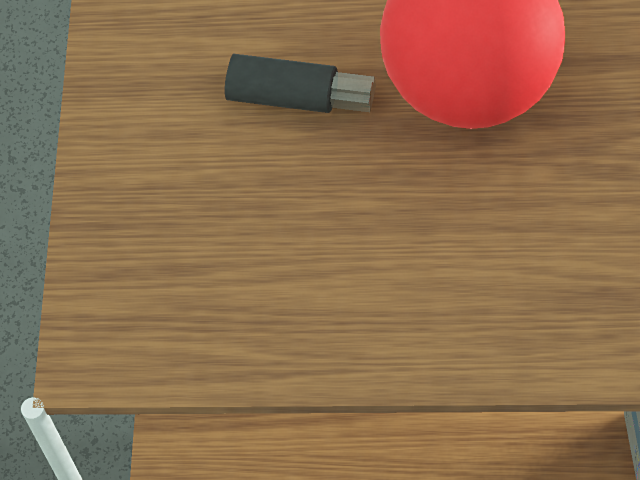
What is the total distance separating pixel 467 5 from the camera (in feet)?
2.622

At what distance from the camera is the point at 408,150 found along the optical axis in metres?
0.851

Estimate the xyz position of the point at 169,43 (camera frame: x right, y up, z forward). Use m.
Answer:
(-0.058, 0.075, 0.882)

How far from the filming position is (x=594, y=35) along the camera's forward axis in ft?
2.840

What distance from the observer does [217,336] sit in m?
0.824

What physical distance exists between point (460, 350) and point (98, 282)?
0.443 feet

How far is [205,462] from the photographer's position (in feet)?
3.303

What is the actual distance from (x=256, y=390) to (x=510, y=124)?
13.9 cm

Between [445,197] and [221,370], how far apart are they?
10.4 centimetres

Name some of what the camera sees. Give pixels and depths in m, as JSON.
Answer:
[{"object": "plug", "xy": [296, 85], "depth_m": 0.852}]

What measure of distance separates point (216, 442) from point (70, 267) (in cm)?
19.2

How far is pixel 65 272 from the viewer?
84.1cm

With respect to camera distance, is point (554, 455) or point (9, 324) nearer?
point (554, 455)

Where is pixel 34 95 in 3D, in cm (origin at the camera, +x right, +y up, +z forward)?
(-19.3, 9.8, 155.5)

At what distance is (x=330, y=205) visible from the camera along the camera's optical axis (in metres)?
0.843

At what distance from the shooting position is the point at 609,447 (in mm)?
992

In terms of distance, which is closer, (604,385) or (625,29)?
(604,385)

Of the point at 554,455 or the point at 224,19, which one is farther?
the point at 554,455
